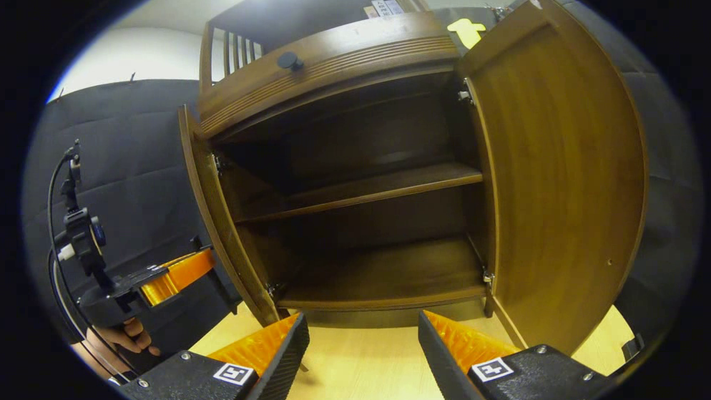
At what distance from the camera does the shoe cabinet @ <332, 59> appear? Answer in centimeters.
approximately 33.7 centimeters
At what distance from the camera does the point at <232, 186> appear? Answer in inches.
approximately 20.4 inches
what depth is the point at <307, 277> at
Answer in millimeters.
approximately 672 millimeters
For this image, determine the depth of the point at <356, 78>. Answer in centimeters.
approximately 34.1 centimeters
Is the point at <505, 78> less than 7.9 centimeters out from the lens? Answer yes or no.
no
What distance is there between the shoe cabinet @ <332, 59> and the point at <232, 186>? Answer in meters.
approximately 0.405 meters
